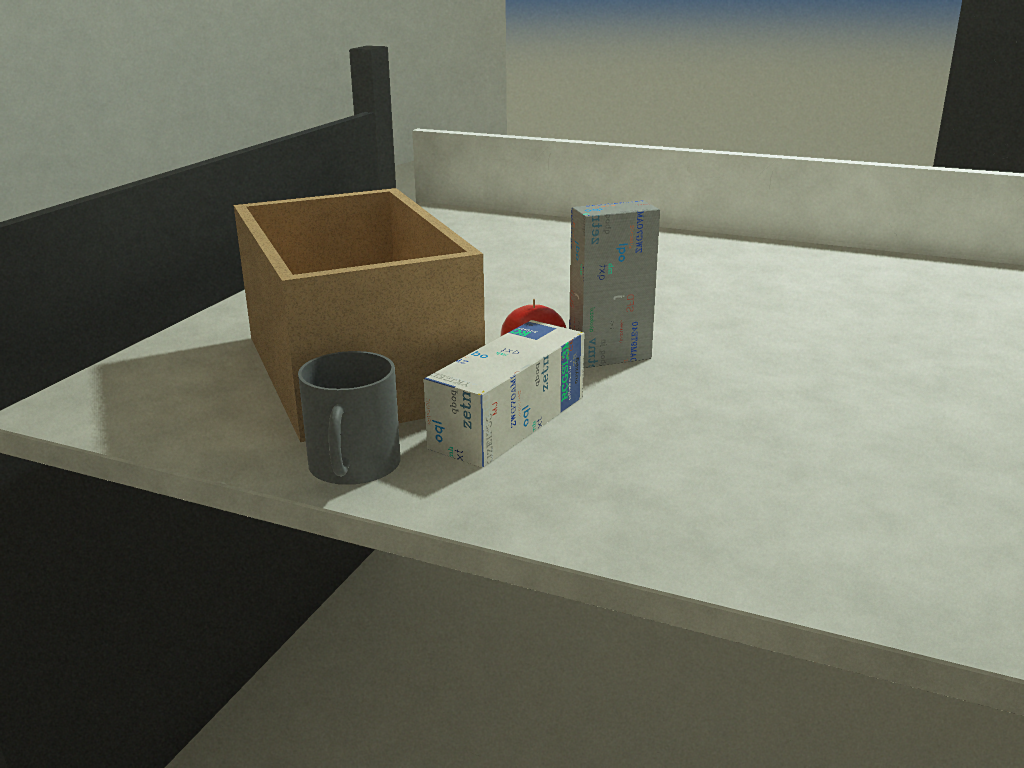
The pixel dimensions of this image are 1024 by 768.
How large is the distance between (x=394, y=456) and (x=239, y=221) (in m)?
0.389

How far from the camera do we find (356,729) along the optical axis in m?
1.630

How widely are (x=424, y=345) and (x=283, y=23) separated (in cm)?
421.4

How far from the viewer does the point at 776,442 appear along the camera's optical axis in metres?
0.960

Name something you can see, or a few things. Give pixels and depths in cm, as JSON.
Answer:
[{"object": "mug", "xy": [350, 416], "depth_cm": 86.4}]

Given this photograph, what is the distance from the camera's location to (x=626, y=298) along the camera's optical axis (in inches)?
43.51

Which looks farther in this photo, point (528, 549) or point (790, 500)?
point (790, 500)

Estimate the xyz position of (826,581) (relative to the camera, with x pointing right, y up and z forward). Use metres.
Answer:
(0.245, -0.154, 0.755)

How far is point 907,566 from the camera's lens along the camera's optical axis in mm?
772

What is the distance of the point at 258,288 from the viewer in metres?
1.066

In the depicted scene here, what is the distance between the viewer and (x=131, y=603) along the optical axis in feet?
4.675

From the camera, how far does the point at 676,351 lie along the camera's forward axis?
3.836ft

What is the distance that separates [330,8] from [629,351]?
4340 mm

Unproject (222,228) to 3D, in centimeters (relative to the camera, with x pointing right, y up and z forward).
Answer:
(-44.1, 23.7, 147.6)

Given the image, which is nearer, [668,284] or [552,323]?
[552,323]

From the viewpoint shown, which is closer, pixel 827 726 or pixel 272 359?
pixel 272 359

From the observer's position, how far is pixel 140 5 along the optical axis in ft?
13.369

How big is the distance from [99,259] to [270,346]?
1.199 ft
